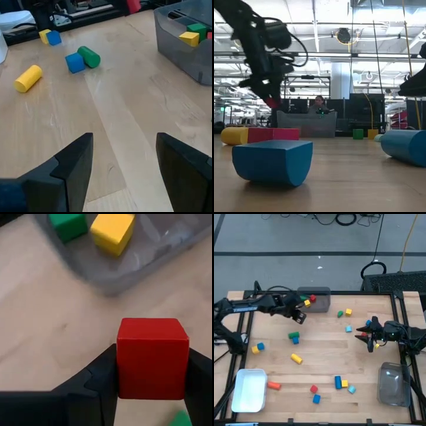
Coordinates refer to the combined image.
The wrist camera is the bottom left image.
Between the red cube at (152, 356) and the green block at (69, 224), the one that comes first in depth is the red cube.
Given the yellow cube at (110, 231) and the spot at (126, 356), the farther one from the lens is the yellow cube at (110, 231).
The camera depth at the worktop at (8, 326) is 20.2 cm.
Measured from the camera, the closer of the spot at (144, 387) and the spot at (13, 384) is the spot at (144, 387).
From the viewpoint of this photo, the grey bin at (114, 273) is 20.3 cm away.
In camera coordinates, the spot at (113, 301) has a depth of 20.0 cm.
The Euclidean distance from the grey bin at (114, 273) to the red cube at (152, 356) measures 14.3 cm.
